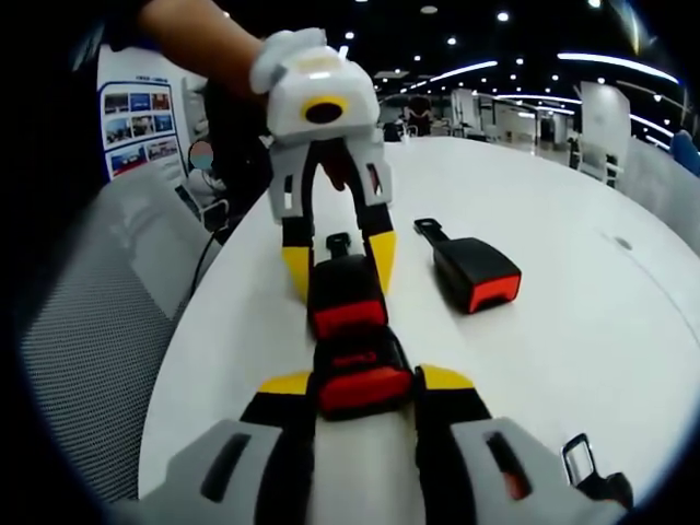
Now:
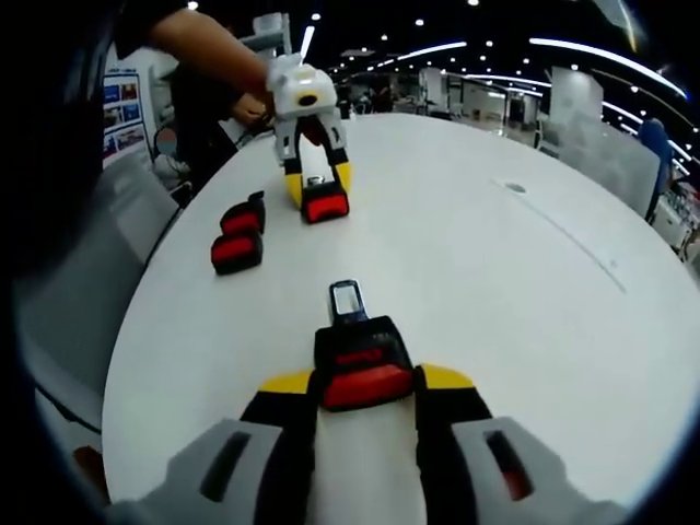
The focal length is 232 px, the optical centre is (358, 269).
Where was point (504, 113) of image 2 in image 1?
[535, 133]
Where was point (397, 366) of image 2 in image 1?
on the gripper
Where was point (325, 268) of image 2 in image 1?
[523, 405]
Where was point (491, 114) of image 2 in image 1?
[523, 135]
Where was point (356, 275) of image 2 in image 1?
[560, 409]
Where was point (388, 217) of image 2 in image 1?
[554, 299]
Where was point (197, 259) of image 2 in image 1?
[261, 362]
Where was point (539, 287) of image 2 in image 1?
out of view
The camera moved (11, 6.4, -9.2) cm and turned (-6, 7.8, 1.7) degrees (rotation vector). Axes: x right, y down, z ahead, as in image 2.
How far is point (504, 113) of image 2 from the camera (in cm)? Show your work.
Match in image 1: (535, 133)
Lens distortion: too large to triangulate
Estimated depth ~ 388.6 cm
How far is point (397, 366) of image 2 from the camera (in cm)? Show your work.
Match in image 1: it moves with the camera, so can't triangulate
Estimated depth ~ 10.3 cm
